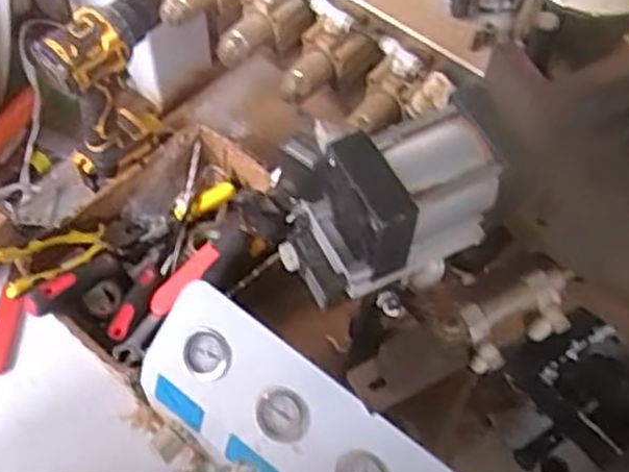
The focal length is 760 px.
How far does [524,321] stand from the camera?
0.565 metres

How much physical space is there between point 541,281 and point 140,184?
1.622ft

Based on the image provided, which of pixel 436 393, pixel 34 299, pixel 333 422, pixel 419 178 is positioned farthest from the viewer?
pixel 436 393

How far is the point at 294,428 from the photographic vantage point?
645 millimetres

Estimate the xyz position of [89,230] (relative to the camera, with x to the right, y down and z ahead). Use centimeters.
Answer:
(-25.1, -0.6, 84.0)

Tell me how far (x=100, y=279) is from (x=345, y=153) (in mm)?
412

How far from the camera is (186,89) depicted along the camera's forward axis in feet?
3.385

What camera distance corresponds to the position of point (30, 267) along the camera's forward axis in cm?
80.9

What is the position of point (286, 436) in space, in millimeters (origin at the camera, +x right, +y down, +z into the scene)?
(-24, 173, 647)

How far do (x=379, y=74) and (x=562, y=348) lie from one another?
345mm

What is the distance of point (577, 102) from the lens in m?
0.491

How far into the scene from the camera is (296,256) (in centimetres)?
55.6

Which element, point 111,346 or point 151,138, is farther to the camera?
point 151,138

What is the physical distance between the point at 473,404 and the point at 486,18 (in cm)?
39.1

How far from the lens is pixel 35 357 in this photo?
813 millimetres

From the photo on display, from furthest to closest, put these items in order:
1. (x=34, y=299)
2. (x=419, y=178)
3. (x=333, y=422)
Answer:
1. (x=34, y=299)
2. (x=333, y=422)
3. (x=419, y=178)

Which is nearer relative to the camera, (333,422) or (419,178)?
(419,178)

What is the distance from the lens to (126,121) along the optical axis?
87.9 cm

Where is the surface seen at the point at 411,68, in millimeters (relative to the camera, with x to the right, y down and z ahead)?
(77, -133, 632)

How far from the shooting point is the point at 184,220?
2.898ft

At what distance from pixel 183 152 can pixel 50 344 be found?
0.272 m

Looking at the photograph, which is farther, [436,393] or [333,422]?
[436,393]

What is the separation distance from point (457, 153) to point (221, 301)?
0.857 ft
